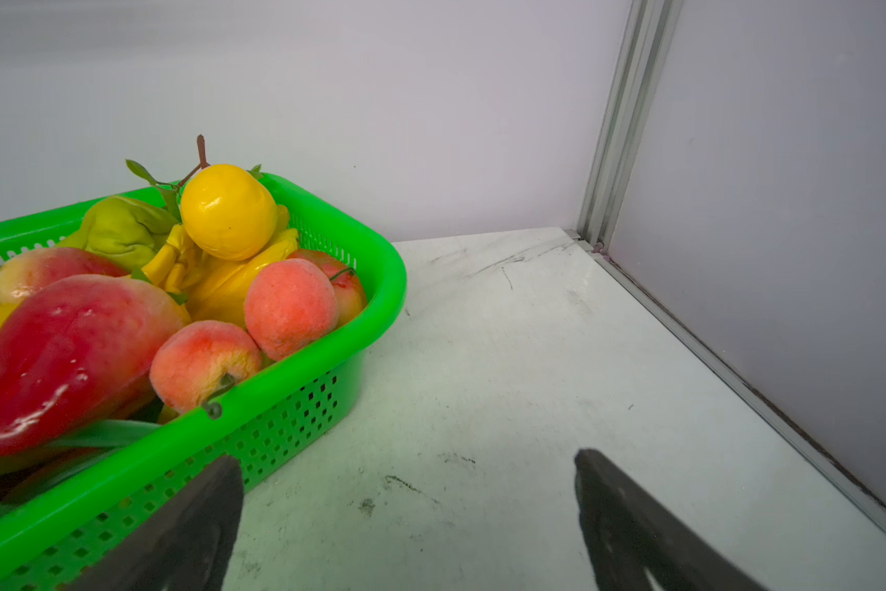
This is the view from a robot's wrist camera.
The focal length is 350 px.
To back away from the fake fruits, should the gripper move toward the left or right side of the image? right
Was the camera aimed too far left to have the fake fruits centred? no
